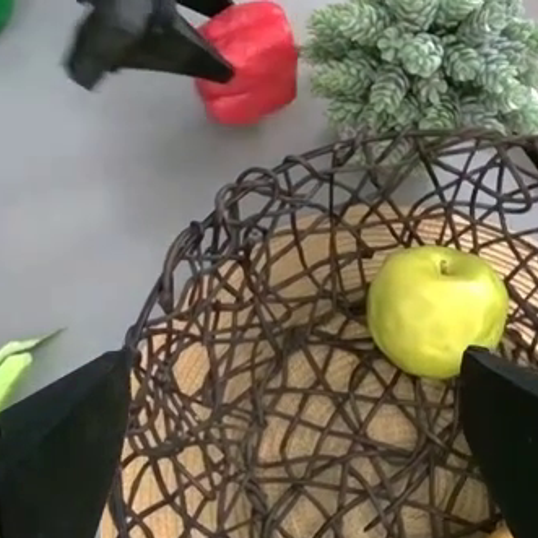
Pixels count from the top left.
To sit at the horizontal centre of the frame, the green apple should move left.
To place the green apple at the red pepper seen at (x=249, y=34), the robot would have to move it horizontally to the left in the image.
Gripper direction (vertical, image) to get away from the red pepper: down.
